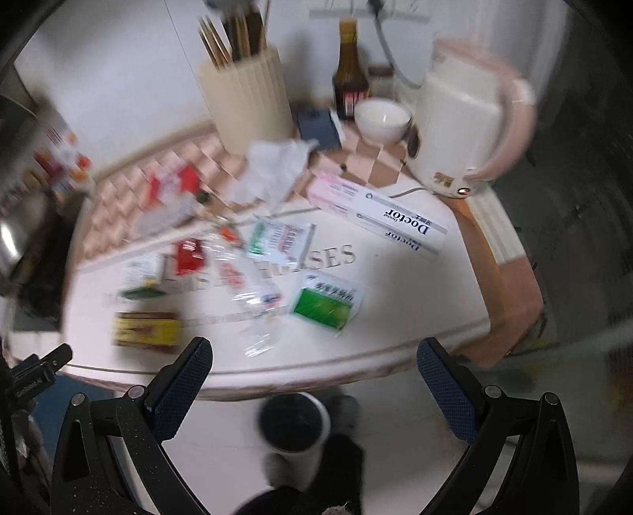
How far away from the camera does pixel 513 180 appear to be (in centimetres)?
39.5

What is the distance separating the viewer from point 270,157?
1.370 feet

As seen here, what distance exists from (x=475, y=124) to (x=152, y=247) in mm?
542

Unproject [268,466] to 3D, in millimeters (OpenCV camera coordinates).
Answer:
(-206, 889, 822)

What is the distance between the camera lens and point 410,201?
1.151 feet

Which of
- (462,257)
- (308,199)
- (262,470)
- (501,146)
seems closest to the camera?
(501,146)

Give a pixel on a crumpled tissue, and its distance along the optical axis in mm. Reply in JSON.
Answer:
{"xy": [277, 170], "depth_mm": 411}

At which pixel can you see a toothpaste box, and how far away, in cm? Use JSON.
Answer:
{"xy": [380, 218], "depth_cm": 33.7}

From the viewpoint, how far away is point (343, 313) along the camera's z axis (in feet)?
0.962

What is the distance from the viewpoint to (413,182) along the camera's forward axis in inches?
14.34

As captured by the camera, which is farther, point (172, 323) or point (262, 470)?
point (262, 470)

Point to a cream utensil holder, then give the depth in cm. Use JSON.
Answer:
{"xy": [245, 99], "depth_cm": 32.7}

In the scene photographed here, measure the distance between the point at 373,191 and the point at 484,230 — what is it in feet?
0.637

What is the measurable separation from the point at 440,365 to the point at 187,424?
130.9 centimetres

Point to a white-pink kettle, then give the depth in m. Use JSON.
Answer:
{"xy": [463, 131], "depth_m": 0.234}

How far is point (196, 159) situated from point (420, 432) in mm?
1267

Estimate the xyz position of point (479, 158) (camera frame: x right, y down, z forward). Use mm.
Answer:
(223, -150, 249)

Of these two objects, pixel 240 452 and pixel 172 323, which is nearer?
pixel 172 323

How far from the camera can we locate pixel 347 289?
0.306 m

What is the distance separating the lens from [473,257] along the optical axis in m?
0.302

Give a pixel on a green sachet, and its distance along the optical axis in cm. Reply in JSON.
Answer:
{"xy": [328, 303], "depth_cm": 30.1}

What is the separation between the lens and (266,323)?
29.8cm

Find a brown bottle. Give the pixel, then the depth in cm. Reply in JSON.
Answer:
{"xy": [350, 75], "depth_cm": 36.8}
